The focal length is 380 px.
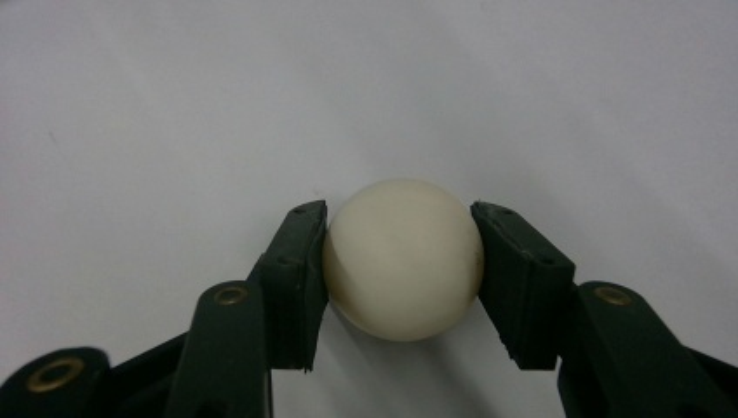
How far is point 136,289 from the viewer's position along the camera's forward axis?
0.369 ft

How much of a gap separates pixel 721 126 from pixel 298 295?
0.153 m

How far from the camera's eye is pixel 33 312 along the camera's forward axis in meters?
0.111

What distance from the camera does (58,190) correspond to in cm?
12.1

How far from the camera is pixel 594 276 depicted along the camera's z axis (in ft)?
0.374

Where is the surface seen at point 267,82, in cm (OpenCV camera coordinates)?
(-3.5, -4.4, 13.2)

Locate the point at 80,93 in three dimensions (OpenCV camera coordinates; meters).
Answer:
(-0.100, -0.040, 0.131)

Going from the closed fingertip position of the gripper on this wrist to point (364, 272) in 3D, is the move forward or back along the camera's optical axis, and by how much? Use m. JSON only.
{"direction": "back", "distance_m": 0.045}

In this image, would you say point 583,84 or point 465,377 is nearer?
point 465,377

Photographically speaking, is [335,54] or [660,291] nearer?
[660,291]

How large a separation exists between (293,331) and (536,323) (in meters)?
0.043

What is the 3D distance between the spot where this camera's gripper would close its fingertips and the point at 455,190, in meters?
0.024

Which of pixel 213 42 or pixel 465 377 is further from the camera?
pixel 213 42

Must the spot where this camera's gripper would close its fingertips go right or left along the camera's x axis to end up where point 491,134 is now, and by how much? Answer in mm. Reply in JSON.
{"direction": "right", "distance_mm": 32}

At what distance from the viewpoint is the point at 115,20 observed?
0.456ft

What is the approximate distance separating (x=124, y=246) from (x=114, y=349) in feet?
0.098

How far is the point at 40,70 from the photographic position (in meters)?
0.133

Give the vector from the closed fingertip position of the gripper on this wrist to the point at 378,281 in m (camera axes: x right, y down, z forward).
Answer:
(-0.007, 0.006, -0.046)

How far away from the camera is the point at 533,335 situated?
0.068m

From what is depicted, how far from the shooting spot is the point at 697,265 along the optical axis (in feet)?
0.377

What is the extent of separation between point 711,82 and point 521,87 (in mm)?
67

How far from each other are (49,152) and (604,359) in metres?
0.161

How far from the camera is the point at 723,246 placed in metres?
0.117

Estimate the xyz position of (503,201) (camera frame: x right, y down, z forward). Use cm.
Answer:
(4.3, -0.2, 12.0)
